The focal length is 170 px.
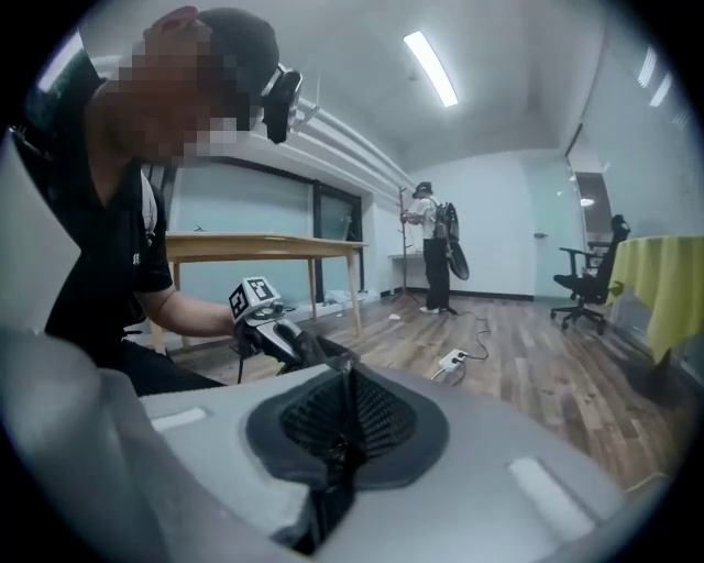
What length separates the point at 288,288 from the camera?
202.2 cm

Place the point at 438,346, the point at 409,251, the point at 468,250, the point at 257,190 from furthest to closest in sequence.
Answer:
the point at 409,251 → the point at 468,250 → the point at 257,190 → the point at 438,346

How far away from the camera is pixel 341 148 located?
1.676m

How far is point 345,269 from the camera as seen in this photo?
2674 mm

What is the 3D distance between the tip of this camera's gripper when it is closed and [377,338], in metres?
1.268

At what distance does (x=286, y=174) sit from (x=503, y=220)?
3.340 meters

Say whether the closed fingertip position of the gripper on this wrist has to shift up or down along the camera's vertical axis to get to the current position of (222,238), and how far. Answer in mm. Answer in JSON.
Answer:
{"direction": "up", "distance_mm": 253}

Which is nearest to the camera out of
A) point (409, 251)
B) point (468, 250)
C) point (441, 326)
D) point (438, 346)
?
point (438, 346)

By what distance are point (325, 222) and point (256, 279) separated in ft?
7.566

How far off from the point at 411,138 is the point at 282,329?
4.324m

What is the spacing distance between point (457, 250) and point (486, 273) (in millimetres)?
1309

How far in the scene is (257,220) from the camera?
167.3 centimetres

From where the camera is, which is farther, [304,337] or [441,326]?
[441,326]

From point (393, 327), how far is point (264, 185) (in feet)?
6.971

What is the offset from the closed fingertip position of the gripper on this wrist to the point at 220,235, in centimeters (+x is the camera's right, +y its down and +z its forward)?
(-57.7, -25.8, 49.8)

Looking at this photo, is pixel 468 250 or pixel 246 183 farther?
pixel 468 250

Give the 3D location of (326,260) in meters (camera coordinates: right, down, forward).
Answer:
(-0.387, -0.322, 2.369)

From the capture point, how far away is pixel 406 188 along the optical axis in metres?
2.564

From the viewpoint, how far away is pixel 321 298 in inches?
89.92

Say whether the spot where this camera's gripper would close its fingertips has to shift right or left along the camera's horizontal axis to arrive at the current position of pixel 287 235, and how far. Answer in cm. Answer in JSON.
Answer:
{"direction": "left", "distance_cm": 32.7}

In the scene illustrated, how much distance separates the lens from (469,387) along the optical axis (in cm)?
62.1

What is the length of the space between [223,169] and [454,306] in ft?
10.721

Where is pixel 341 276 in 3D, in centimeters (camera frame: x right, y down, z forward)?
(-17.9, -9.0, 260.0)

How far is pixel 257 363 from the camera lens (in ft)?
2.972

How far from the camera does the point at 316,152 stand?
1666 millimetres

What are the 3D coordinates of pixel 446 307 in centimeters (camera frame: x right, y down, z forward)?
(114.0, 30.8, 186.2)

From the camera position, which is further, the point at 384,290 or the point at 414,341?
the point at 384,290
